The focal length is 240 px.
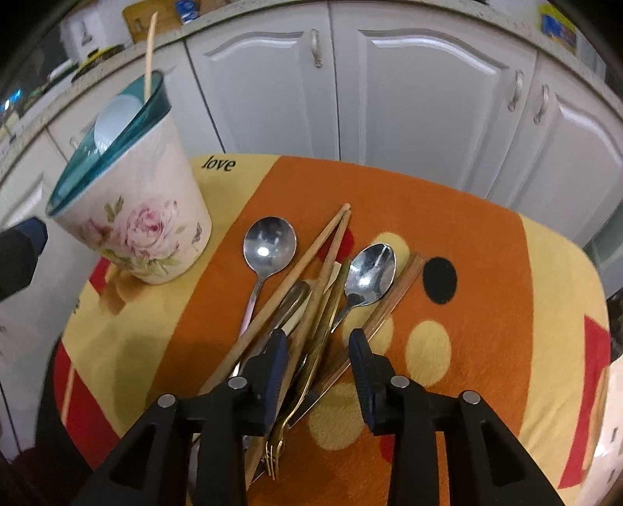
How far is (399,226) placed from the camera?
0.176 metres

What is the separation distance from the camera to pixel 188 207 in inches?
6.01

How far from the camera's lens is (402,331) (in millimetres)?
138

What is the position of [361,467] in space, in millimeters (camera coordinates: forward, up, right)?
(101, -106, 27)

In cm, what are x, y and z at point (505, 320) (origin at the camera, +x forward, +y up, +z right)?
(12.9, -3.1, 13.7)

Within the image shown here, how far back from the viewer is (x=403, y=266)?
159 millimetres

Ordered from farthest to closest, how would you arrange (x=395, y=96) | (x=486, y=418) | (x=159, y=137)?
1. (x=395, y=96)
2. (x=159, y=137)
3. (x=486, y=418)

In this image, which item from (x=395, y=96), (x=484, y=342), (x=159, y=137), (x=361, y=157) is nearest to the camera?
(x=159, y=137)

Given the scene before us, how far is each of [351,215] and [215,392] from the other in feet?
0.523

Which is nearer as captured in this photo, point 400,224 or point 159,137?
point 159,137

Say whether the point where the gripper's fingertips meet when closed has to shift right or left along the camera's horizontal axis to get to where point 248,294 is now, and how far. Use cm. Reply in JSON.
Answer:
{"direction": "left", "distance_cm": 4.6}

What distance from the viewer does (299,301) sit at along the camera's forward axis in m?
0.154

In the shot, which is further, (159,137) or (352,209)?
(352,209)

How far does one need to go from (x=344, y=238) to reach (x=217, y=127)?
795 millimetres

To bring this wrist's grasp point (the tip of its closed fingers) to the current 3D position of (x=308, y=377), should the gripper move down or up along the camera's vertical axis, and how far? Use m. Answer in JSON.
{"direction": "down", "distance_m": 0.020}

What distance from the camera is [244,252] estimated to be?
0.172m

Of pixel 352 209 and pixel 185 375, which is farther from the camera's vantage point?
pixel 352 209

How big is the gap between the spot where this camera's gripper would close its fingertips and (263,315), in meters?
0.038

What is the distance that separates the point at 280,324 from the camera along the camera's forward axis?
14.7cm

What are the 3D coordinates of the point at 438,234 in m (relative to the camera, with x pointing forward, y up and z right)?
(0.169, 0.034, 0.098)

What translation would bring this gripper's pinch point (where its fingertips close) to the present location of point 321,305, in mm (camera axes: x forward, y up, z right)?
(19, 19, 4)

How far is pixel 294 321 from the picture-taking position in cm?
14.7

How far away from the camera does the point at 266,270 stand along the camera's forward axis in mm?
165

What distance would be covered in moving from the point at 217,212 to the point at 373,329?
0.171 meters

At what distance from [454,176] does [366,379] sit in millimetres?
646

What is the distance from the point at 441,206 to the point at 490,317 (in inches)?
4.07

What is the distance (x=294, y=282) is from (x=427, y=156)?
0.567 m
